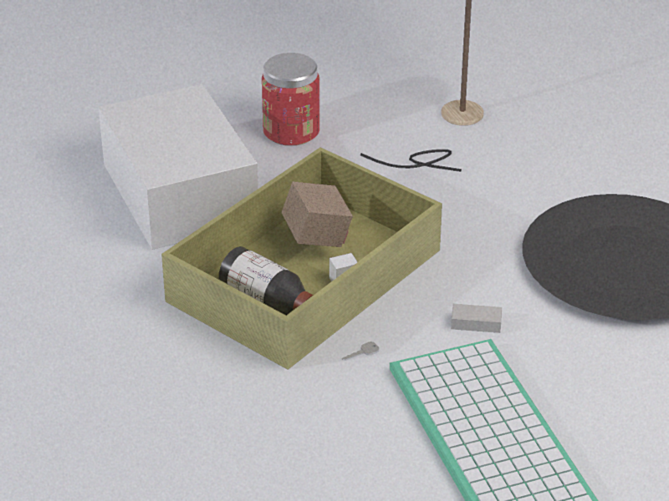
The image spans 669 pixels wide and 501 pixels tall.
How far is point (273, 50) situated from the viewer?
255.9 cm

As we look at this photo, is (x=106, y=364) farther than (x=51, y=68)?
No

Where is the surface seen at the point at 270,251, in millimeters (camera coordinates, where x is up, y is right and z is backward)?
(-2, -82, -2153)

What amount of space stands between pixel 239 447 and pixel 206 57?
84.9 cm

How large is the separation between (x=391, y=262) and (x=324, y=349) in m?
0.15

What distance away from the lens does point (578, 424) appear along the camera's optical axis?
1903 mm

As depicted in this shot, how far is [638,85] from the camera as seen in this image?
2.48 metres

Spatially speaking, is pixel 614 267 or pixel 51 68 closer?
pixel 614 267

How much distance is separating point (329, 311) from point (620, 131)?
2.011ft

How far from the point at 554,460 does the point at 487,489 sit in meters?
0.09

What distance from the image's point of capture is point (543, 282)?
2084 mm

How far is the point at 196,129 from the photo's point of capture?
2.21m

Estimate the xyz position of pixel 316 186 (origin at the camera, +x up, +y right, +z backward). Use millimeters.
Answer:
(81, -23, -2132)

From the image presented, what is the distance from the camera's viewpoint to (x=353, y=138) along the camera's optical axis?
2.37 metres

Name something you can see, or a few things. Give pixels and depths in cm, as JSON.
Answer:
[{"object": "jar", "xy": [290, 98], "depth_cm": 229.8}, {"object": "box", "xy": [175, 161], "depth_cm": 215.1}]

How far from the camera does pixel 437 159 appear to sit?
2319 mm

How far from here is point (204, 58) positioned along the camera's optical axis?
8.338 feet

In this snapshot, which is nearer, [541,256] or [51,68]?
[541,256]
